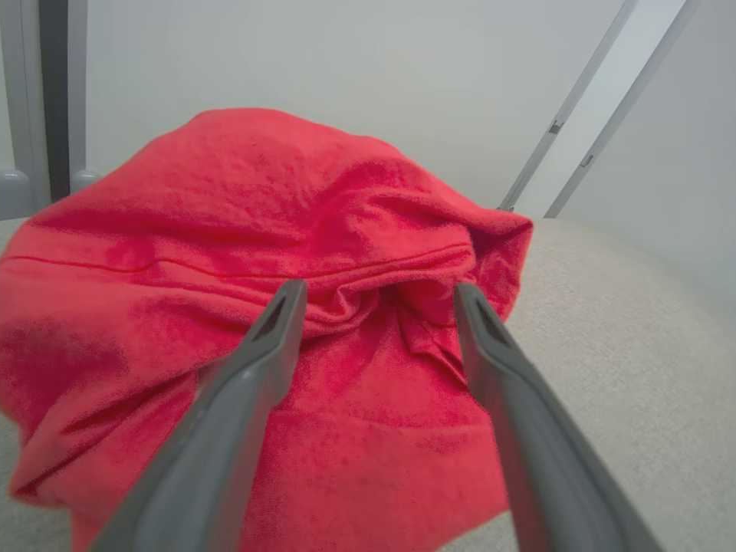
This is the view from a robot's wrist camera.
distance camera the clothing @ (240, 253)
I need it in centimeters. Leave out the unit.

13.6

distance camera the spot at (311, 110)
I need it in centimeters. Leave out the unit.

61.4

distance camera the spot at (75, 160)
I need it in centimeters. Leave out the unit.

47.7

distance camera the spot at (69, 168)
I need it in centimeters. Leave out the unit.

47.8

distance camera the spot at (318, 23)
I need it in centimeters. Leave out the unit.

53.2

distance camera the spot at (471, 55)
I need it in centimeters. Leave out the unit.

72.1

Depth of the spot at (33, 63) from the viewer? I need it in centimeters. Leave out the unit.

39.5

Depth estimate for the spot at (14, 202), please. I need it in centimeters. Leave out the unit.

45.9

